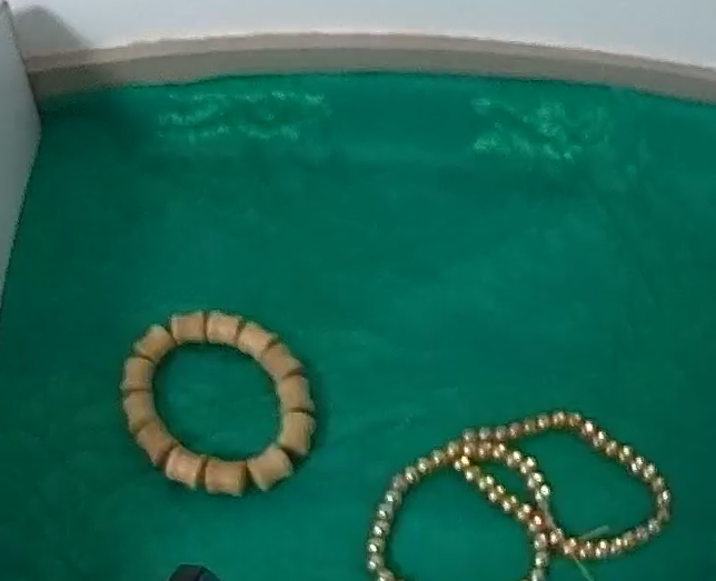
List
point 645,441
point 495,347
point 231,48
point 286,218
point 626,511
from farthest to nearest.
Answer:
point 231,48, point 286,218, point 495,347, point 645,441, point 626,511

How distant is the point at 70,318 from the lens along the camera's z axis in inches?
12.73

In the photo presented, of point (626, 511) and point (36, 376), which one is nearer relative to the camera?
point (626, 511)

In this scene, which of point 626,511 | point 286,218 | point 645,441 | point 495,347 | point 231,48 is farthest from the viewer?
point 231,48

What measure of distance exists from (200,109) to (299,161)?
0.072m

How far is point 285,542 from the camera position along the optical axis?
25.7 centimetres

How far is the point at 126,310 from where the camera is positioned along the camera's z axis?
1.071ft

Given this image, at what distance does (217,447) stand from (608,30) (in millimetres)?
342

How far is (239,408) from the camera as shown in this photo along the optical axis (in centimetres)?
29.5

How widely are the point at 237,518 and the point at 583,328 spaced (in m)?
0.187

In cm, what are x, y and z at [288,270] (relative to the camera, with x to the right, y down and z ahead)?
(-3.5, -1.0, 34.3)

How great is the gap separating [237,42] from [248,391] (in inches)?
8.72

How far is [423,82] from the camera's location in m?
0.404

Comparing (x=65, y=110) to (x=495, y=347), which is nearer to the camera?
(x=495, y=347)

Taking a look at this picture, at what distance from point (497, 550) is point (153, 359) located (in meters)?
0.171

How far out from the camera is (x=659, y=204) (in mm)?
385

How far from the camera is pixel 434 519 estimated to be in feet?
0.865

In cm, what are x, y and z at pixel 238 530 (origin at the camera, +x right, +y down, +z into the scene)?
(-5.0, 9.3, 25.9)

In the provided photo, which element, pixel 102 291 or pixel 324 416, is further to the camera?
pixel 102 291

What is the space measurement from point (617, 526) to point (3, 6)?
42.7 centimetres

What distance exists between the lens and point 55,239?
35.6 centimetres

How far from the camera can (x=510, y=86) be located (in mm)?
403

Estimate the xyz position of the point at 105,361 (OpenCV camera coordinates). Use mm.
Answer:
(-120, 30, 308)
